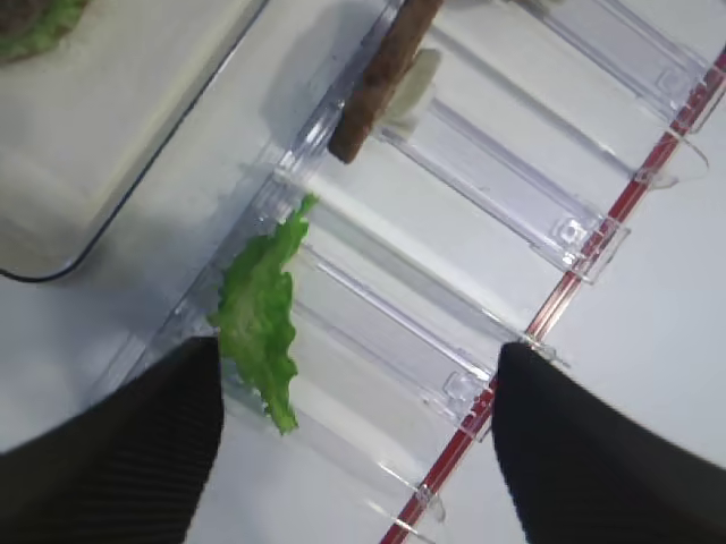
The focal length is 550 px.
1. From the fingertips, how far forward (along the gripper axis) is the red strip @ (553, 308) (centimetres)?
Close to 18.2 centimetres.
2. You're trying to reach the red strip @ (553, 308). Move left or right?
Right for the red strip @ (553, 308).
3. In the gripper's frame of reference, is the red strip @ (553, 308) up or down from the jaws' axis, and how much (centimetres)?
Go 7.9 centimetres down.
